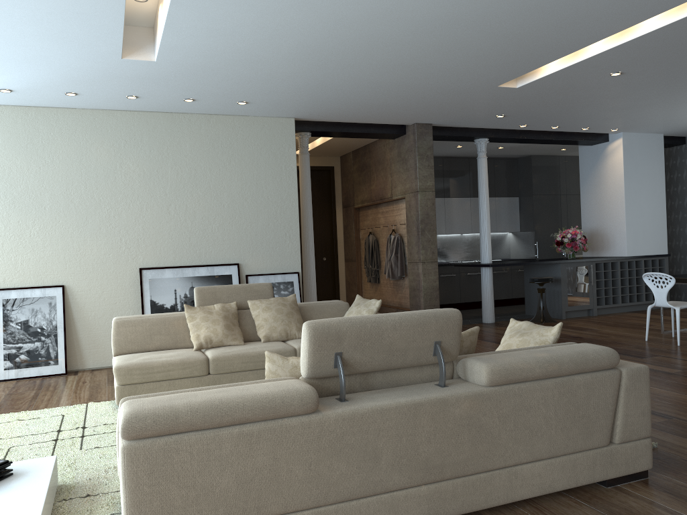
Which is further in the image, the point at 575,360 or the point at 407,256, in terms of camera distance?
the point at 407,256

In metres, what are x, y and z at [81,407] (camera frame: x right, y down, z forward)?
(-2.20, 1.26, 5.00)

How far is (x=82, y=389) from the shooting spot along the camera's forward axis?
5771mm

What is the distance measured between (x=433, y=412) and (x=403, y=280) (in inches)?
261

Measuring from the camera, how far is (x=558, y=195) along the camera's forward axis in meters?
12.2

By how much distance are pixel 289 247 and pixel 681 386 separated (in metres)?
4.64

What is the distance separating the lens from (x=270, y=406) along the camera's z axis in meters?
2.32

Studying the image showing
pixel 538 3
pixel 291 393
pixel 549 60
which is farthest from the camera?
pixel 549 60

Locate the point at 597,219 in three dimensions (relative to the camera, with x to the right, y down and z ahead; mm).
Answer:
(4445, -664, 10416)

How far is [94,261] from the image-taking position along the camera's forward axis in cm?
686

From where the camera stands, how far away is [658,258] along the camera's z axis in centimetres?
1018

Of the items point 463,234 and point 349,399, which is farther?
point 463,234

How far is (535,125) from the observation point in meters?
8.92

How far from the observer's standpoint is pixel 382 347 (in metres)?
2.69

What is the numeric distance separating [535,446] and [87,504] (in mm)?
2229

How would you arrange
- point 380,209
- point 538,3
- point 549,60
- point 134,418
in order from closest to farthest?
1. point 134,418
2. point 538,3
3. point 549,60
4. point 380,209

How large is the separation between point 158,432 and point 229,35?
11.6ft

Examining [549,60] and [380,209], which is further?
[380,209]

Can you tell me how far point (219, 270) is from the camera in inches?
289

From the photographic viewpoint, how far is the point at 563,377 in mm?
2875

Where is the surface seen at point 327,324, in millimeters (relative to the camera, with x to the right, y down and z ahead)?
(-69, 294, 2592)

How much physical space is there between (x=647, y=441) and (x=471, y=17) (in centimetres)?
324
